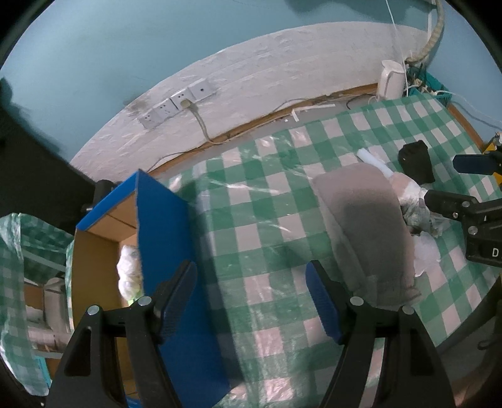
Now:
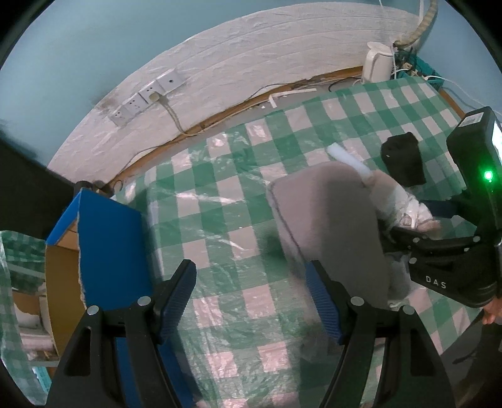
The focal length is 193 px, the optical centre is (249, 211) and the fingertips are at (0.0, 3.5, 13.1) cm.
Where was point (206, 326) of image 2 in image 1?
[256, 303]
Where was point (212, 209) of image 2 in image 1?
[262, 198]
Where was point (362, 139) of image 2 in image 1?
[383, 147]
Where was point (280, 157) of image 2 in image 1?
[319, 158]
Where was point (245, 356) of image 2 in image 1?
[291, 331]
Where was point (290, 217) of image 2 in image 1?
[333, 204]
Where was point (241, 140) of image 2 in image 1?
[286, 142]
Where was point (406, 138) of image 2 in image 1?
[418, 145]
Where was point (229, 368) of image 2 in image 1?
[275, 345]
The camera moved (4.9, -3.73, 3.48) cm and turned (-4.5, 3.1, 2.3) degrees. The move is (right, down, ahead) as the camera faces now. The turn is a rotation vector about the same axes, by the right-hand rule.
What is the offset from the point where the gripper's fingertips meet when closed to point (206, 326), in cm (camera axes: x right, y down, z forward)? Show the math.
Match in image 1: (256, 303)
Lens distortion: too large to triangulate
Estimated depth ≈ 18.7 cm
Right of the camera ≈ -4.9 cm
Down from the camera ≈ 13.0 cm
Offset = (right, down, depth) - fingertips = (-4.9, 13.0, 18.7) - (0.0, 3.5, 13.1) = (-4.9, 9.5, 5.6) cm
Between the fingers? no
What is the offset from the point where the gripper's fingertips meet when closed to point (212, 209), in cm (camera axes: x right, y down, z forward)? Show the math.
Match in image 1: (262, 198)
Lens distortion: small
Without the rotation = (262, 198) rotated by (4.5, -3.1, -2.3) degrees = (251, 182)
Parallax in x = 251 - 212 = 39 px
Pixels from centre = 251 - 249 = 2 px
Depth = (focal length × move right - pixels from centre × move ahead) / parallax = (193 × 4.9 - 2 × 3.48) / 39 = (945.7 - 6.96) / 39 = 938.74 / 39 = 24.1 cm
Right of the camera ≈ -4.8 cm
Down from the camera ≈ -0.3 cm
Offset = (right, down, depth) - fingertips = (-4.8, -0.3, 24.1) - (0.0, 3.5, 13.1) = (-4.8, -3.8, 11.0) cm
Between the fingers? no
